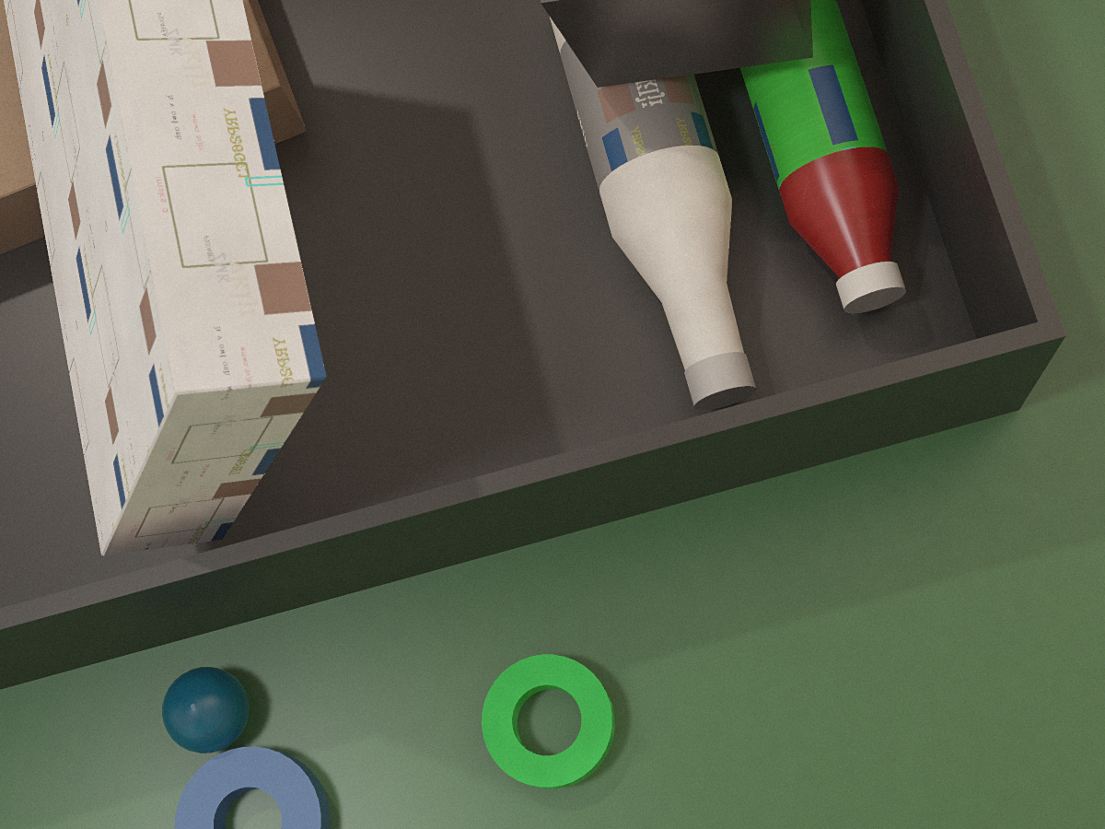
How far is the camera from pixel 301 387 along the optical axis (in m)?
0.615

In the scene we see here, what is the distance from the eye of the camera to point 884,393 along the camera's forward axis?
72.1 cm

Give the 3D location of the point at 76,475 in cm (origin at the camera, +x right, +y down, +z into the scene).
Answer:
(-23.6, 3.0, 85.8)

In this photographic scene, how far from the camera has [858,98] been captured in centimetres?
81.6

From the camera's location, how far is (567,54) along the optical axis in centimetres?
84.1

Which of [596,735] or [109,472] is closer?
[109,472]

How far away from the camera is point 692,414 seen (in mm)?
834

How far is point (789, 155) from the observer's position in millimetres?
814

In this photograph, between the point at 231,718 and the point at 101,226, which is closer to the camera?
the point at 101,226

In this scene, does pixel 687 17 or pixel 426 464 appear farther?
pixel 426 464

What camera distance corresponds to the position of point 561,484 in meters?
0.729

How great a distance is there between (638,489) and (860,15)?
283mm

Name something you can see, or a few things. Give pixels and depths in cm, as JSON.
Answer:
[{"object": "ball", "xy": [205, 709], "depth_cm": 78.5}]

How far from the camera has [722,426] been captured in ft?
2.332

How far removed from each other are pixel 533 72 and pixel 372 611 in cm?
28.7

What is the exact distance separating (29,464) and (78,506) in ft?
0.114

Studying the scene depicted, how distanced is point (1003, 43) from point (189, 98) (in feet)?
1.428

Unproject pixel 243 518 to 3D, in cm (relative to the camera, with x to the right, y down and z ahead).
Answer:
(-15.1, 5.1, 84.4)
